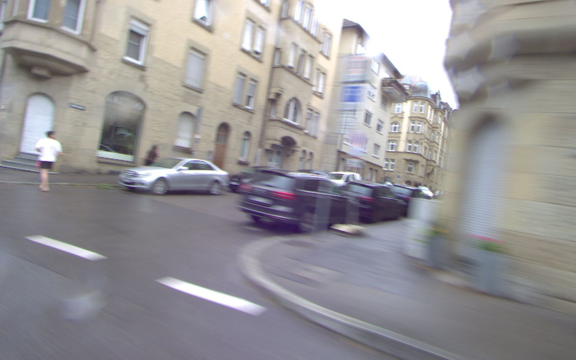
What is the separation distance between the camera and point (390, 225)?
12.5m

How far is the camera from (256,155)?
2428 centimetres

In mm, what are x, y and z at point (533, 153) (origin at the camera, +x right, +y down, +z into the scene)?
(3570, -378, 5053)

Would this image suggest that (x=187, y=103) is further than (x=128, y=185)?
Yes

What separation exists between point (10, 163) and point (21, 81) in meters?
3.15

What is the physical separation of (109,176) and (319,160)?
19.0 metres

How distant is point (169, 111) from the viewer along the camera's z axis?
18.2 meters

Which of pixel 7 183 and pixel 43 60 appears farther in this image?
pixel 43 60

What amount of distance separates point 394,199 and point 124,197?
9953 millimetres

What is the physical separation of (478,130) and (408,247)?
10.5 feet

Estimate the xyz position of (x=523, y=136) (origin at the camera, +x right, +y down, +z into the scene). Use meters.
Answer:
(3.56, -0.63, 5.26)

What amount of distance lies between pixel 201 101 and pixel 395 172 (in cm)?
4650

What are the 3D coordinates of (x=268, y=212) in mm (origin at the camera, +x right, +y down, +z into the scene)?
(-468, 741, 8342)

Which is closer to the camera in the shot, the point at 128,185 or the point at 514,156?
the point at 514,156

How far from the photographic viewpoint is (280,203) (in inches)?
326

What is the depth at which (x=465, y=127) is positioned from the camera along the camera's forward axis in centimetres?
651

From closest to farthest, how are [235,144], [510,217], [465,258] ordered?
[510,217], [465,258], [235,144]

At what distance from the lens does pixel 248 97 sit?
25.4m

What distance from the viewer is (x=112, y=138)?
64.7 ft

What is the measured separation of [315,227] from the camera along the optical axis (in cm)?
1019

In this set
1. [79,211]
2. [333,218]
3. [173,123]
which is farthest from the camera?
[173,123]

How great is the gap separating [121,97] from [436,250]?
1516 centimetres

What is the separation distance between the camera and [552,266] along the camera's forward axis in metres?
4.78
